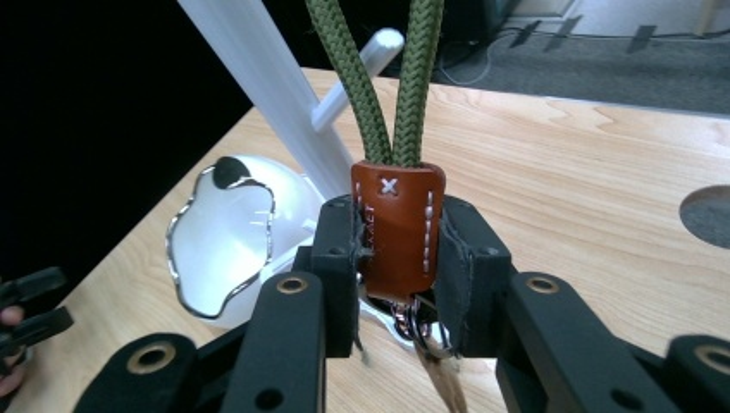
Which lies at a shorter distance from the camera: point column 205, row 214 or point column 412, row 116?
point column 412, row 116
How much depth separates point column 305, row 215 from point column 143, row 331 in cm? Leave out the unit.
11.5
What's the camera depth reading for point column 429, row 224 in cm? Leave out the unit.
9.0
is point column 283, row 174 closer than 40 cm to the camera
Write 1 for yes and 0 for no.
1
